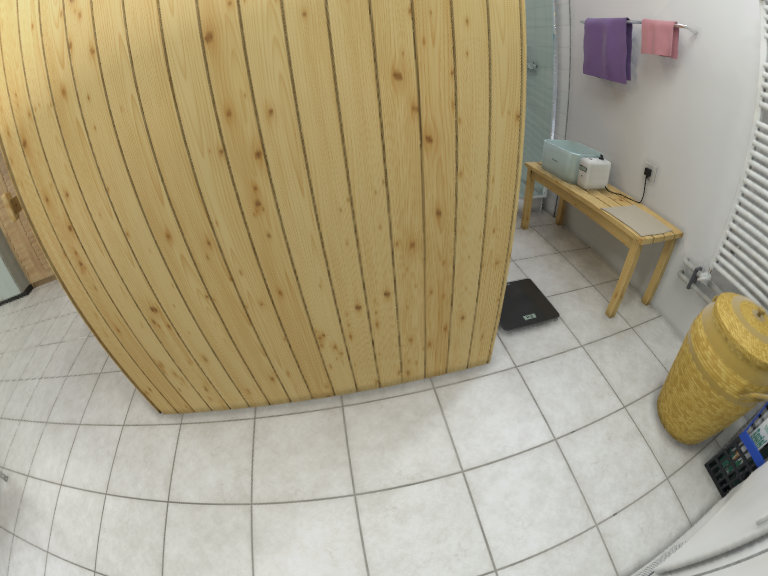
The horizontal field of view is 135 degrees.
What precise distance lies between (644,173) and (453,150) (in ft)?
4.08

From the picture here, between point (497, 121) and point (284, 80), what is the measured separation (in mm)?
471

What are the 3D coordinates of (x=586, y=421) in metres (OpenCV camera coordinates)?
(0.708, 0.467, 0.926)

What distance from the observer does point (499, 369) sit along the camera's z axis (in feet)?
3.82

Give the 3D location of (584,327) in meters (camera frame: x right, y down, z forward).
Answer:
(0.898, 0.177, 1.270)

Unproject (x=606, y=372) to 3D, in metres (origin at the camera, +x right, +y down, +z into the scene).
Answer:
(0.888, 0.337, 1.066)

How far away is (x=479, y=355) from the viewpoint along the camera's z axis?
114.9 centimetres

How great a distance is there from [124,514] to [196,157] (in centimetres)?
122.1

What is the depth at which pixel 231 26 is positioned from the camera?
43.6 cm

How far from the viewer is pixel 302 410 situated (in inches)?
43.13

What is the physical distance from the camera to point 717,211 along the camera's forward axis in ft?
2.69

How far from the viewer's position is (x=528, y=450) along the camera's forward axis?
0.89 metres

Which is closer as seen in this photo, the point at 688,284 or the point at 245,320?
the point at 245,320

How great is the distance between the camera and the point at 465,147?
0.68 meters

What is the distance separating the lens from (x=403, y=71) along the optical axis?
0.56m

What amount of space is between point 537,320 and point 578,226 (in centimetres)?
97.8

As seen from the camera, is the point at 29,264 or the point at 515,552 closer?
the point at 515,552

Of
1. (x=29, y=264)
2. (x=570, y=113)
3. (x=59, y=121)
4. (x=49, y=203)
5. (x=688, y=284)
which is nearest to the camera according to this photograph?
(x=59, y=121)

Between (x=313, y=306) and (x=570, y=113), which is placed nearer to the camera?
(x=313, y=306)

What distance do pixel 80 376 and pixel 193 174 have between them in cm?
160.1

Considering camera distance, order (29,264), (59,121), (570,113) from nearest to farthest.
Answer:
(59,121)
(570,113)
(29,264)

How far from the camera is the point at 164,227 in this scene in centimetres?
65.3

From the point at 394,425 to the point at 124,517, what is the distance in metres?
1.08
